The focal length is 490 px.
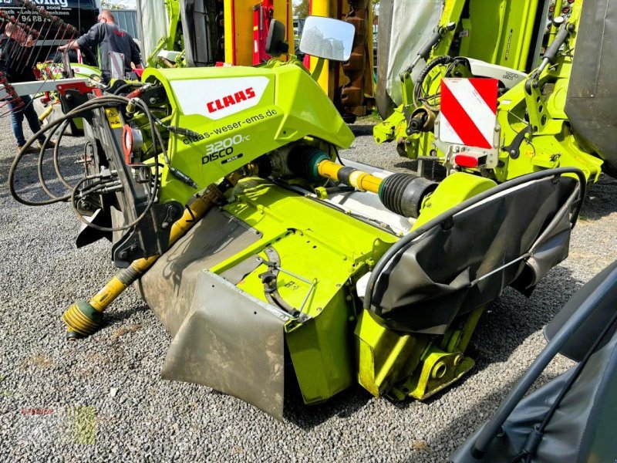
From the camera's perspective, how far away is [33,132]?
8133 millimetres

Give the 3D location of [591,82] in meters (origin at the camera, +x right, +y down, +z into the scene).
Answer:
(2.34, -1.24, 4.09)

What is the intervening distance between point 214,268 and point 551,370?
6.04 ft

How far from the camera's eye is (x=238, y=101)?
2824 millimetres

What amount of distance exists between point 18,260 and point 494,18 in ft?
18.1

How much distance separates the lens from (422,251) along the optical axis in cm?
198

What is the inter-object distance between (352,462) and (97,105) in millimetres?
2061

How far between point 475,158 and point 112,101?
2100 millimetres

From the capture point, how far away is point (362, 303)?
230cm

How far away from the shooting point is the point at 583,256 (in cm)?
398

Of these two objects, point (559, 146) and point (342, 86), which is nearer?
point (559, 146)

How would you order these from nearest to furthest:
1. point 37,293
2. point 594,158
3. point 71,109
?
1. point 71,109
2. point 37,293
3. point 594,158

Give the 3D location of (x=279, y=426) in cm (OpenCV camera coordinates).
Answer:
(-13, 91, 229)

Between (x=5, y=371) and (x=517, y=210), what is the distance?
2761 mm

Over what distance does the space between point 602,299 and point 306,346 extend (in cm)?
122

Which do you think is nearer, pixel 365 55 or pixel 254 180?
pixel 254 180

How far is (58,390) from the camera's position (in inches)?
99.7

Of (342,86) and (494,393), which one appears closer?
(494,393)

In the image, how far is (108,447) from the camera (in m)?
2.19

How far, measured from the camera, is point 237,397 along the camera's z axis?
2.31 meters

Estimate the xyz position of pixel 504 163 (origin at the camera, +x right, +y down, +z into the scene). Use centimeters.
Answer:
(189, -66, 476)

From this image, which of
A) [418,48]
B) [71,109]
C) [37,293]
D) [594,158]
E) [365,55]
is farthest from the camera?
[365,55]

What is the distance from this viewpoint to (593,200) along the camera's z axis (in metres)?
5.28
